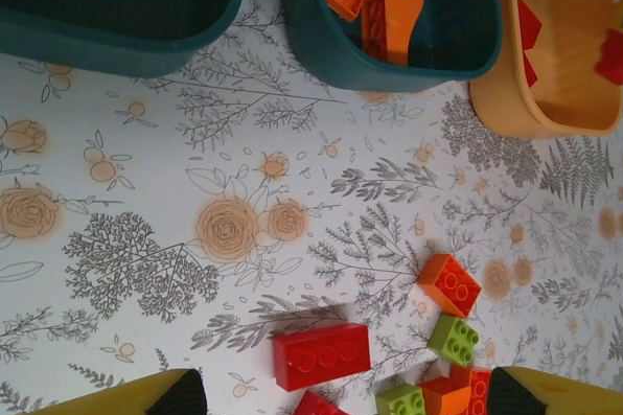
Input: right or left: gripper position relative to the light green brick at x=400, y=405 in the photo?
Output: Left.
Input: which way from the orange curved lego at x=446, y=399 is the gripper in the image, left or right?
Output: Left.
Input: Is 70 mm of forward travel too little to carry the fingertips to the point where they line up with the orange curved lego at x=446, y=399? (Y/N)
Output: Y.
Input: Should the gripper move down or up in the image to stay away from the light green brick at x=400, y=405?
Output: Up.
